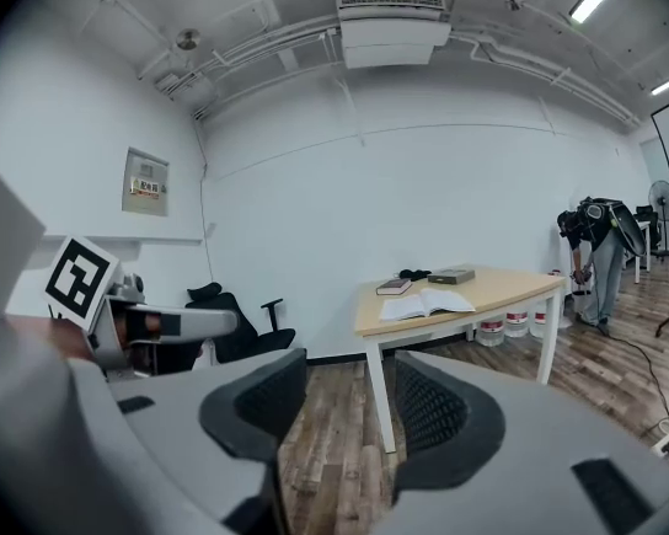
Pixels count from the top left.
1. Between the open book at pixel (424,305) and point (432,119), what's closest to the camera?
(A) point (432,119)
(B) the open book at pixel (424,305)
B
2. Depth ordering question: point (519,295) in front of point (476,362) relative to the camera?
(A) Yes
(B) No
A
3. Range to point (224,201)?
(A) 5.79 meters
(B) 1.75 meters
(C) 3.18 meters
B
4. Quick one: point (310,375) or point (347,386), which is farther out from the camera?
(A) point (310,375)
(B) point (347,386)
A
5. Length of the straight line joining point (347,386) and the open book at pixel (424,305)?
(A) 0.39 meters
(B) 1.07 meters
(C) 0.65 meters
B
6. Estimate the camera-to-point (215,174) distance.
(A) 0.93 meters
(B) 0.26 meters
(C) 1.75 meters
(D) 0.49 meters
C
